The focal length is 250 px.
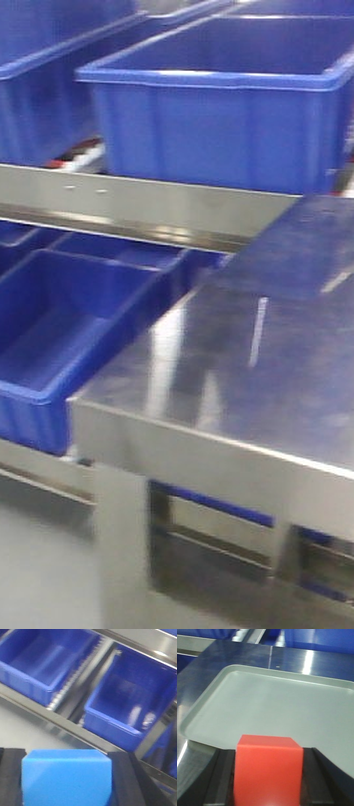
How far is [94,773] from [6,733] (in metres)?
1.02

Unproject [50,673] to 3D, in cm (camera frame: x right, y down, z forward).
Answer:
(-19.6, -23.0, 128.7)

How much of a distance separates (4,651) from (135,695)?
720 mm

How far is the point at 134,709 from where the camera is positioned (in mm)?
1372

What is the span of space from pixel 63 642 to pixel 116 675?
0.35m

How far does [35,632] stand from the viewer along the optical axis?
119.6 cm

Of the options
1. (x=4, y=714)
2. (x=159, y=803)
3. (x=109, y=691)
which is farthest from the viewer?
(x=109, y=691)

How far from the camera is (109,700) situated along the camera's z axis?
1.40 metres

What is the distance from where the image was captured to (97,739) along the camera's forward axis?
1.08 m

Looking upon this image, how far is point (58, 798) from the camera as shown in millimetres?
95

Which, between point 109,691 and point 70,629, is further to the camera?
point 109,691

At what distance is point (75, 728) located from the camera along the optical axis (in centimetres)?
109.0

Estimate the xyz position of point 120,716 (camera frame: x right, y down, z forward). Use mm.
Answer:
(164, -4, 1362)

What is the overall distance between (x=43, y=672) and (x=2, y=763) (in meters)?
1.22

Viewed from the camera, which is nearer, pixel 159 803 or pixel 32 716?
pixel 159 803

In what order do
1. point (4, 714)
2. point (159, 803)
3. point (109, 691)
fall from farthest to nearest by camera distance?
point (109, 691), point (4, 714), point (159, 803)

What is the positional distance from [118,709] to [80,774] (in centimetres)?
129.9

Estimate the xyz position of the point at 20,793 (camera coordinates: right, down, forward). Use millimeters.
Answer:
(-24, 27, 90)

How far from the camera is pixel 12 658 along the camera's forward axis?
1238mm

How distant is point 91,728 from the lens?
3.501ft

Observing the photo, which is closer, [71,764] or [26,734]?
[71,764]

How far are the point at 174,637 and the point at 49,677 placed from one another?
684mm

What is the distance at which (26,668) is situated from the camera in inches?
50.89
